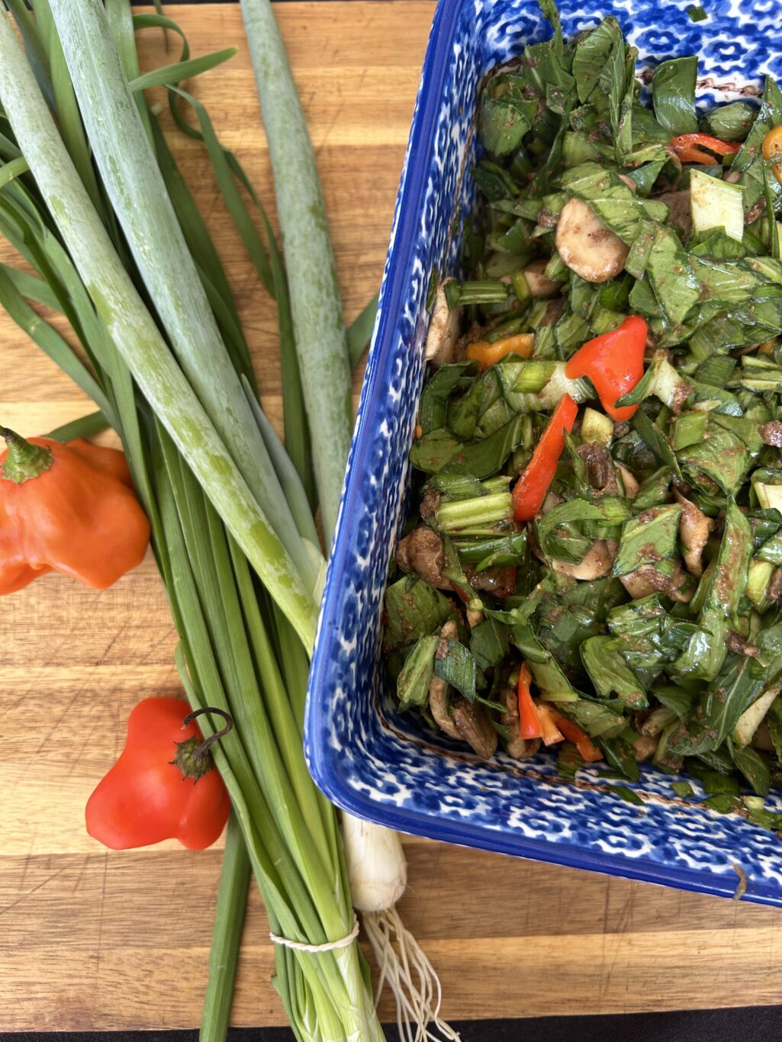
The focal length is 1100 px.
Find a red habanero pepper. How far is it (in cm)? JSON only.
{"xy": [161, 783], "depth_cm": 35.5}
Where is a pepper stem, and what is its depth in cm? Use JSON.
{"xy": [197, 747], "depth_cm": 35.6}
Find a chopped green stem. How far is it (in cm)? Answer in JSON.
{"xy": [474, 512], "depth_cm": 30.2}
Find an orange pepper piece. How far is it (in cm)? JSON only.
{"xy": [543, 461], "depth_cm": 30.3}
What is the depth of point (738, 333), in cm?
30.1
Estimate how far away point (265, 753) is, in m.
0.355
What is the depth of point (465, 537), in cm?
30.6
